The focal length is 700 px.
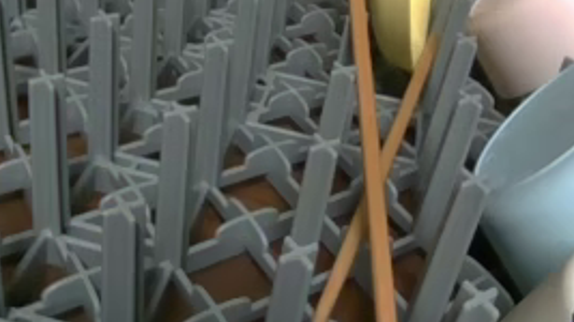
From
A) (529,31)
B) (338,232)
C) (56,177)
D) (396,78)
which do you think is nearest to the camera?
(56,177)

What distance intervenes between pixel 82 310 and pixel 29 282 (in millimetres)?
27

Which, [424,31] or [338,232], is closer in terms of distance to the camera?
[338,232]

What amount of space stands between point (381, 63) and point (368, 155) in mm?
138

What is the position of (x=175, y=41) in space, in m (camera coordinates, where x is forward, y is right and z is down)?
(0.419, -0.068, -0.073)

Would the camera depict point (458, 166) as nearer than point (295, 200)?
Yes

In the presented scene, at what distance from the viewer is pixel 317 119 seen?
0.398 m

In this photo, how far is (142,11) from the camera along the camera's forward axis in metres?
0.365

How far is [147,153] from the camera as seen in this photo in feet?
1.156

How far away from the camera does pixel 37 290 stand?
0.287 meters

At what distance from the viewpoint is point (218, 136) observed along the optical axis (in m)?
0.326

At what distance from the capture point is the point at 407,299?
31.2cm

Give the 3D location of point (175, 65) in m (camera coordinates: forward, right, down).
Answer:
(0.415, -0.067, -0.058)

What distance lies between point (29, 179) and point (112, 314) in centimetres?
11.4

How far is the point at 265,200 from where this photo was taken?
0.348 m

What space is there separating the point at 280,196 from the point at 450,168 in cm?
8.7

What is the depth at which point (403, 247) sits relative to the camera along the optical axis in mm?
329

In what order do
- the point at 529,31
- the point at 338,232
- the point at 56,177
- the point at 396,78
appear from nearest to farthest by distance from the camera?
the point at 56,177 → the point at 338,232 → the point at 529,31 → the point at 396,78

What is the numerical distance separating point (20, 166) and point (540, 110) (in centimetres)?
23.1

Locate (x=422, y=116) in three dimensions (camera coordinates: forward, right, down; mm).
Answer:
(392, 75, -25)

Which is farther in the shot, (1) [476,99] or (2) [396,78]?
(2) [396,78]

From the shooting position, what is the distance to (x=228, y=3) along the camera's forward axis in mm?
485

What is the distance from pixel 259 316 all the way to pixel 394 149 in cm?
12.3
